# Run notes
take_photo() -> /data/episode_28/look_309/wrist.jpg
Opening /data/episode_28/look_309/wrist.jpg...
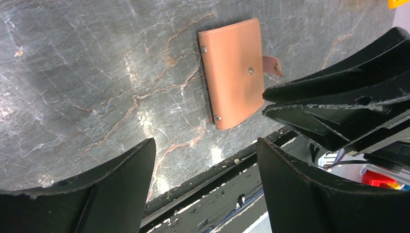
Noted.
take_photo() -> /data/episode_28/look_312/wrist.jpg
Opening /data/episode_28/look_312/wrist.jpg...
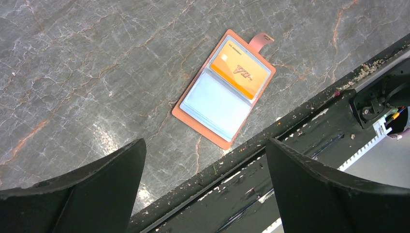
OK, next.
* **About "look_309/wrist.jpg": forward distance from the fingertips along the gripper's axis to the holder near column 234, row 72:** 3.7 inches.
